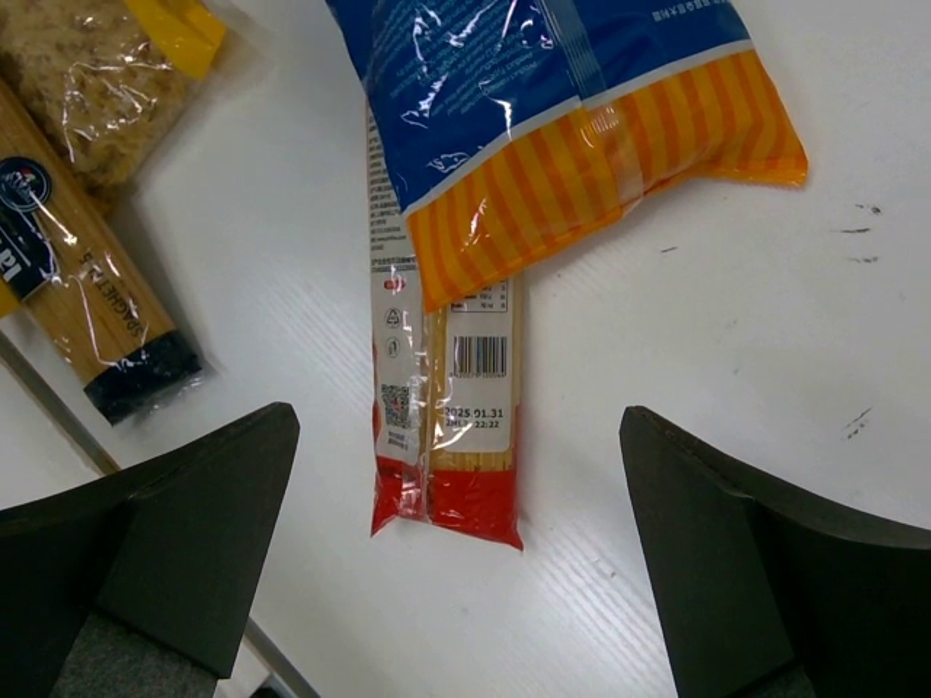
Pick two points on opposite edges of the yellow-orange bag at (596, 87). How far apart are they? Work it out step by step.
Actual span ~ 16.2 cm
Endpoints: (386, 154), (749, 39)
Span in the image = sqrt((749 - 386)**2 + (154 - 39)**2) = 381 px
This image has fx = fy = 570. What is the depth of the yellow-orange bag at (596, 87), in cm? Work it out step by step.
Distance from the camera = focal length * actual span / span in the image = 570 * 16.2 / 381 = 24.2 cm
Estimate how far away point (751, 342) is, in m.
0.269
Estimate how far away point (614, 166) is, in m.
0.235
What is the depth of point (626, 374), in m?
0.287
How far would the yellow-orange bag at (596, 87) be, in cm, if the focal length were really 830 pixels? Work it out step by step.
Distance from the camera = focal length * actual span / span in the image = 830 * 16.2 / 381 = 35.3 cm
